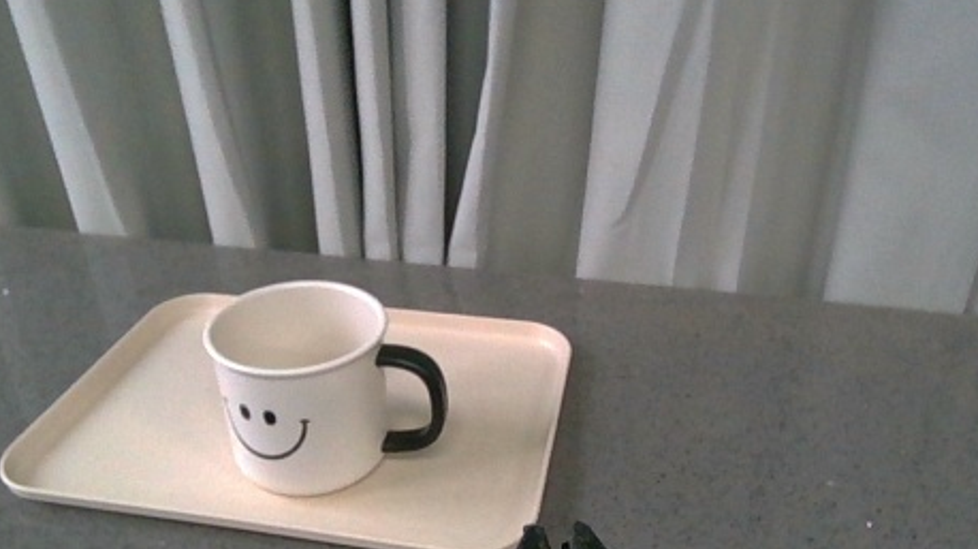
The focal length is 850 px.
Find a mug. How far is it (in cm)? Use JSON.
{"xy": [297, 349], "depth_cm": 49.9}
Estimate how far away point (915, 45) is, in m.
0.53
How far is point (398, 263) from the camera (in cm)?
72.1
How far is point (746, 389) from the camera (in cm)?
55.7
